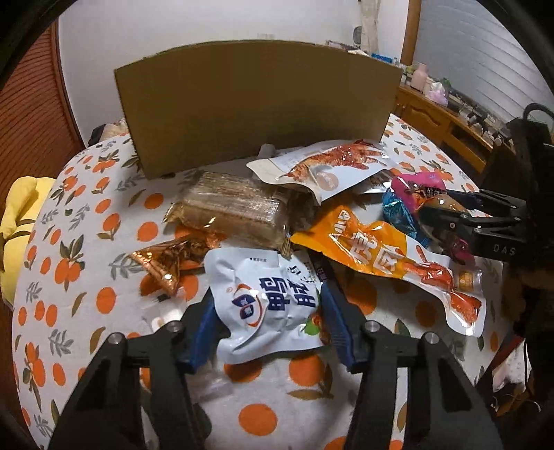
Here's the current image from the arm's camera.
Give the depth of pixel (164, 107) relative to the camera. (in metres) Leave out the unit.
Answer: 0.139
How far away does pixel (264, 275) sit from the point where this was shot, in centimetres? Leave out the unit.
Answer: 10.9
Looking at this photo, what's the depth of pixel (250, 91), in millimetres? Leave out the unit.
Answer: 158
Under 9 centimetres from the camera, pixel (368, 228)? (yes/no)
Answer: no
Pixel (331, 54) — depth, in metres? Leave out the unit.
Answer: 0.143
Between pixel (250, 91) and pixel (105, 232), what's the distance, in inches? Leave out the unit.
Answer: 7.1
